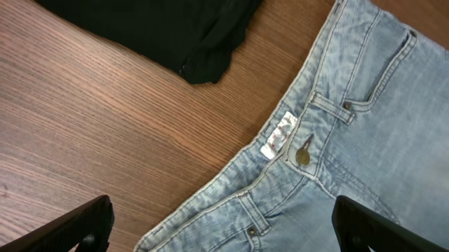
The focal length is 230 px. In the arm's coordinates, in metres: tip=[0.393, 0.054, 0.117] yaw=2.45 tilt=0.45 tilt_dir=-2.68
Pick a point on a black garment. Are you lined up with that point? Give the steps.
Black garment: at (186, 32)
Going straight down, the gripper lands at: (197, 154)
Error right in the picture ≈ -0.012 m
Error up in the picture ≈ 0.103 m
Picture right, in the arm's axes = (cos(yaw), sin(yaw)) = (cos(2.45), sin(2.45)) = (-0.770, 0.638)
Picture up, in the arm's axes = (-sin(yaw), cos(yaw)) = (-0.638, -0.770)
Move = error right · picture right + error up · picture up = -0.012 · (-0.770, 0.638) + 0.103 · (-0.638, -0.770) = (-0.056, -0.087) m
Goal = tip + move = (0.393, 0.054) + (-0.056, -0.087) = (0.337, -0.033) m
Length of the move = √((-0.056)² + (-0.087)²) = 0.103 m
Lined up (within 0.02 m)? 0.103 ≥ 0.02, so no
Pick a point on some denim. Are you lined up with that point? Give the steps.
Denim: at (365, 98)
Going straight down, the gripper lands at: (197, 154)
Error right in the picture ≈ 0.187 m
Error up in the picture ≈ 0.060 m
Picture right, in the arm's axes = (cos(yaw), sin(yaw)) = (cos(2.45), sin(2.45)) = (-0.770, 0.638)
Picture up, in the arm's axes = (-sin(yaw), cos(yaw)) = (-0.638, -0.770)
Move = error right · picture right + error up · picture up = 0.187 · (-0.770, 0.638) + 0.060 · (-0.638, -0.770) = (-0.182, 0.073) m
Goal = tip + move = (0.393, 0.054) + (-0.182, 0.073) = (0.211, 0.127) m
Length of the move = √((-0.182)² + 0.073²) = 0.196 m
Lined up (within 0.02 m)? 0.196 ≥ 0.02, so no
